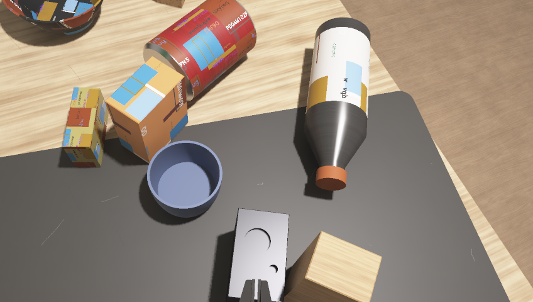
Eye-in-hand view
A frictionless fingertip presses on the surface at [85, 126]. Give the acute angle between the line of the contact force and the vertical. 0 degrees
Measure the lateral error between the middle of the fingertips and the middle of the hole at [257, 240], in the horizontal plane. 3 inches
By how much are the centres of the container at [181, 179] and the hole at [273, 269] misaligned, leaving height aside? 5 inches
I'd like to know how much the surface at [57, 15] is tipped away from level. 0 degrees
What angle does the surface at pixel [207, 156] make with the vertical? 3 degrees
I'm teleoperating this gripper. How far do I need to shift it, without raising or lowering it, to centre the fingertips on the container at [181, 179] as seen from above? 6 inches
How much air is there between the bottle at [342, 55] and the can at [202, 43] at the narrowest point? 3 inches
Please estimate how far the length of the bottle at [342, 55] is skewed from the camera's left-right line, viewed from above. 82 degrees
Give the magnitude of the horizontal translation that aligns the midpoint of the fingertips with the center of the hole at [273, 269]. 2 inches
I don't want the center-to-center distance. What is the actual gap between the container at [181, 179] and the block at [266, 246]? 1 inch
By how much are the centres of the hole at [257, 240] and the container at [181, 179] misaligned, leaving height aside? 4 inches
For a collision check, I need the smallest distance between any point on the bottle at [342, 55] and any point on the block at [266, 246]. 2 inches
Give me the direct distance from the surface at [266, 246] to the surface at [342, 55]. 9 inches
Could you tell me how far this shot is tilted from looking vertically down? 28 degrees
